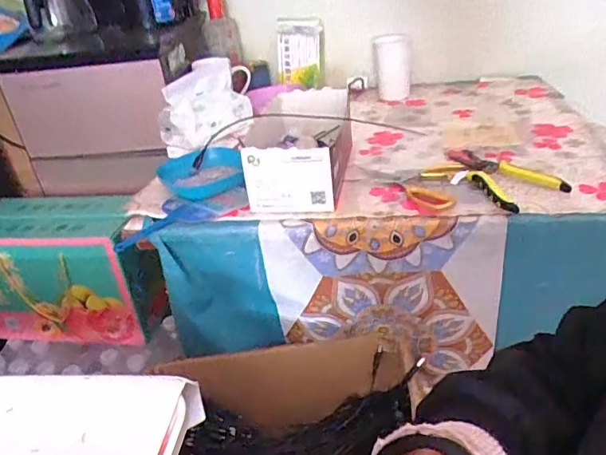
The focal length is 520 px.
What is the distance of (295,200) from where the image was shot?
2.264 feet

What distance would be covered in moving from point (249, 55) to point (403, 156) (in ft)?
1.602

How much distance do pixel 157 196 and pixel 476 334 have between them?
50.8 centimetres

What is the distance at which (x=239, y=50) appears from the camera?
1.128 metres

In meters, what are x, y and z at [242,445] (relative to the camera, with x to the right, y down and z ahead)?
(-0.079, 0.285, 0.675)

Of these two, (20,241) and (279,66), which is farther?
(279,66)

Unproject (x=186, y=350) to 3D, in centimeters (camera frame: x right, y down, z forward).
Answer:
(-19.1, 20.3, 85.0)

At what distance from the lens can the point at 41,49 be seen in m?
0.997

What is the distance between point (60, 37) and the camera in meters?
0.971

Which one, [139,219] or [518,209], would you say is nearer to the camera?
[518,209]

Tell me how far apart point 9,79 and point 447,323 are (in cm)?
80.6

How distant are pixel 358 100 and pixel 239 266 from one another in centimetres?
52.6

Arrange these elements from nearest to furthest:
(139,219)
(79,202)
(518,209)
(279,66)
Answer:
1. (518,209)
2. (139,219)
3. (79,202)
4. (279,66)

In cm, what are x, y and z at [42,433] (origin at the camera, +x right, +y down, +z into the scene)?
(-23.0, 18.2, 45.5)

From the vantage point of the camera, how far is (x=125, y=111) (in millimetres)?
862

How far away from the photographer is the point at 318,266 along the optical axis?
0.701 metres

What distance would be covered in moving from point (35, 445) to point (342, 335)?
1.445 ft

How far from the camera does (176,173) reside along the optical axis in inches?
31.52

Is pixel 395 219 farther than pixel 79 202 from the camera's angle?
No

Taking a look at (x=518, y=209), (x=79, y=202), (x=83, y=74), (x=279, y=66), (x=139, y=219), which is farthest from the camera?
(x=279, y=66)

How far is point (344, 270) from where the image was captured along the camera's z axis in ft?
2.306

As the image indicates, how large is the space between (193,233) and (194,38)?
50.6cm

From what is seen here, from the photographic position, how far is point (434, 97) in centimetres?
103.5
